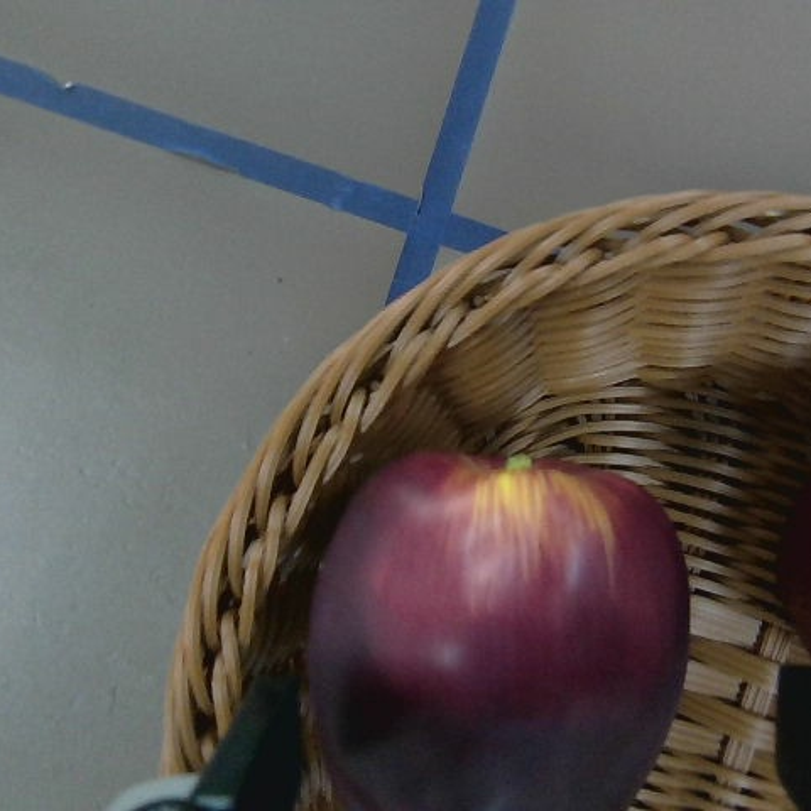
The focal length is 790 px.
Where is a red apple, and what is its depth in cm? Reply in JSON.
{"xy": [499, 615], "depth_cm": 14.0}
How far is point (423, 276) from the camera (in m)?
0.229
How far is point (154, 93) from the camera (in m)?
0.221
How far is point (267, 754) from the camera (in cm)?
12.4
